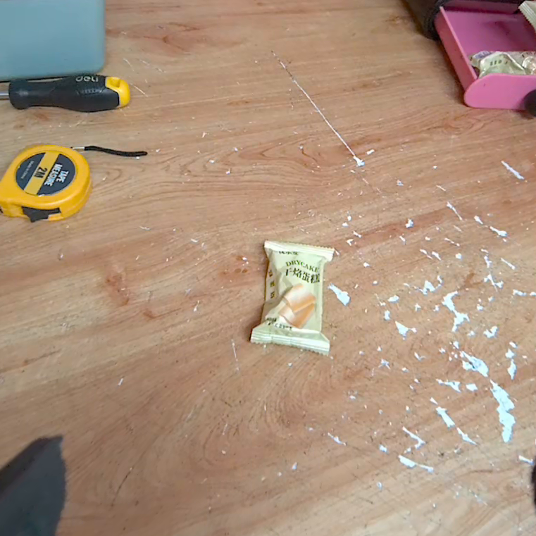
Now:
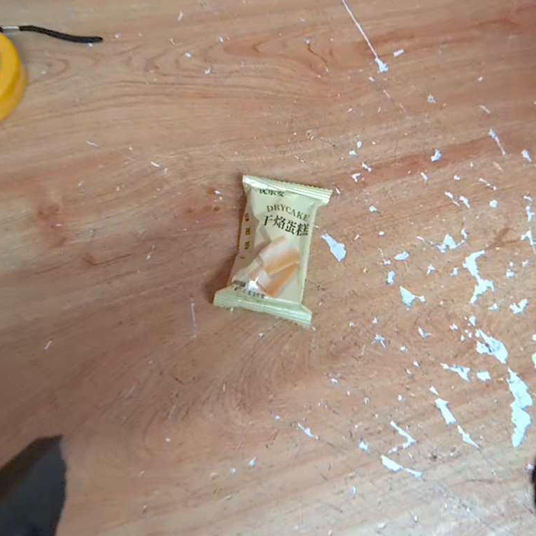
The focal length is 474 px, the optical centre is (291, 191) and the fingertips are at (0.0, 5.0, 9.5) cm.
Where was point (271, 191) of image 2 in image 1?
[288, 251]
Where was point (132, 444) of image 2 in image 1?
[194, 457]
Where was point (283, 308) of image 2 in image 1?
[307, 338]
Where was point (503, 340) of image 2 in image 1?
[483, 358]
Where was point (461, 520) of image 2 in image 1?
[471, 504]
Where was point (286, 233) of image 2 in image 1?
[303, 281]
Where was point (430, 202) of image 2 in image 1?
[410, 257]
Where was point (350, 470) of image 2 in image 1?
[375, 469]
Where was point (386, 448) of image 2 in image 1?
[402, 449]
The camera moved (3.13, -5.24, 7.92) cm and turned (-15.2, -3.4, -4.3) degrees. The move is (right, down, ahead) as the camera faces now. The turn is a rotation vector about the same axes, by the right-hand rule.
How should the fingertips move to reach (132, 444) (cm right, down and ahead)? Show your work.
Match in image 1: (194, 457)
Lens distortion: small
Corrected for the turn = (194, 457) rotated by (15.2, 3.4, 4.3) degrees = (218, 302)
Parallax in y = 302 - 444 = -142 px
Pixels from centre = 302 - 191 = 111 px
Depth = (focal length × move down - pixels from centre × move ahead) / parallax = (474 × (-5.24) - 111 × 7.92) / (-142) = (-2483.76 - 879.12) / (-142) = -3362.88 / (-142) = 23.7 cm
Right of the camera ≈ -8.0 cm
Down from the camera ≈ 11.8 cm
From the fingertips = (right, down, depth) - fingertips = (-8.0, 11.8, 23.7) - (0.0, 5.0, 9.5) = (-8.0, 6.8, 14.2) cm
If I closed now, would that point be between the fingertips? no
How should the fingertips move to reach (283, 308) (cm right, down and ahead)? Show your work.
Match in image 1: (307, 338)
Lens distortion: small
Corrected for the turn = (307, 338) rotated by (15.2, 3.4, 4.3) degrees = (328, 210)
Parallax in y = 210 - 308 = -98 px
Pixels from centre = 210 - 191 = 19 px
Depth = (focal length × move down - pixels from centre × move ahead) / parallax = (474 × (-5.24) - 19 × 7.92) / (-98) = (-2483.76 - 150.48) / (-98) = -2634.24 / (-98) = 26.9 cm
Right of the camera ≈ -0.5 cm
Down from the camera ≈ 6.2 cm
From the fingertips = (right, down, depth) - fingertips = (-0.5, 6.2, 26.9) - (0.0, 5.0, 9.5) = (-0.5, 1.2, 17.4) cm
If I closed now, would that point be between the fingertips? no
